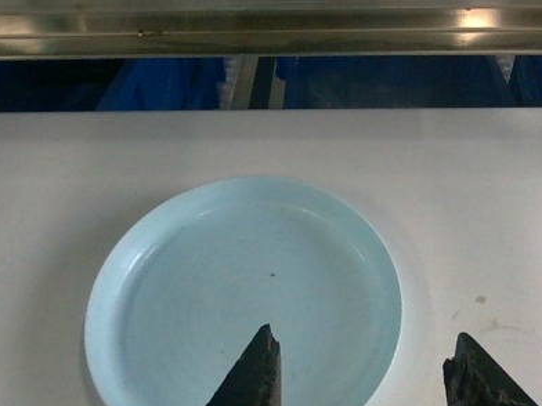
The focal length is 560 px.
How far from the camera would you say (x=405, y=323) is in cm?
32.8

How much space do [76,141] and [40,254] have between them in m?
0.11

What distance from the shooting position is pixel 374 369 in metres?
0.30

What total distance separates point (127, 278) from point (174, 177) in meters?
0.10

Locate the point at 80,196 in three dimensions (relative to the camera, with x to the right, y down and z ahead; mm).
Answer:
(-138, -4, 415)

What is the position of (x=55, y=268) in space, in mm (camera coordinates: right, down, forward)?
(-141, 43, 375)

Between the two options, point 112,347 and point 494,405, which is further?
point 112,347

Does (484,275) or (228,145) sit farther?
(228,145)

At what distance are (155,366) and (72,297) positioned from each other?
7.8 centimetres

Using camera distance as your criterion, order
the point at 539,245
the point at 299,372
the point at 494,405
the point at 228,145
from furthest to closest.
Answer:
the point at 228,145 > the point at 539,245 > the point at 299,372 > the point at 494,405

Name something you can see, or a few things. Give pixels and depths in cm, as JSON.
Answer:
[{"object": "pale blue plate", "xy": [235, 279], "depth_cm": 35.4}]

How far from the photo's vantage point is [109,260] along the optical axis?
1.146 feet

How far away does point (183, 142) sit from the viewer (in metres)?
0.44

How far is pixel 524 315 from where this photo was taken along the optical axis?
0.33 metres

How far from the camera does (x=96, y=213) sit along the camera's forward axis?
40.4 centimetres

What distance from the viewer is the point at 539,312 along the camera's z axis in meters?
0.33

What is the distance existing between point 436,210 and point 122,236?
0.21m

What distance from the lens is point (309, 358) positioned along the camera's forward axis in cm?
31.6
